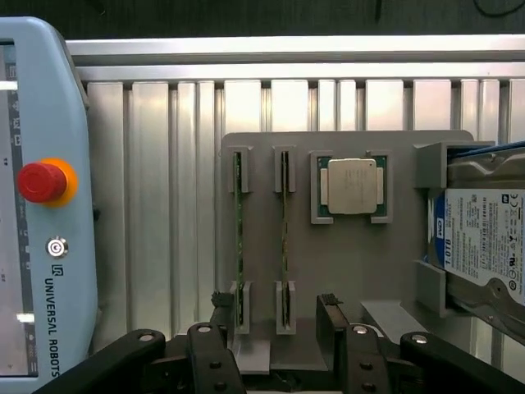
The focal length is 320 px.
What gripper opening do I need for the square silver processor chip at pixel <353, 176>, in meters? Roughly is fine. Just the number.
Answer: 0.04
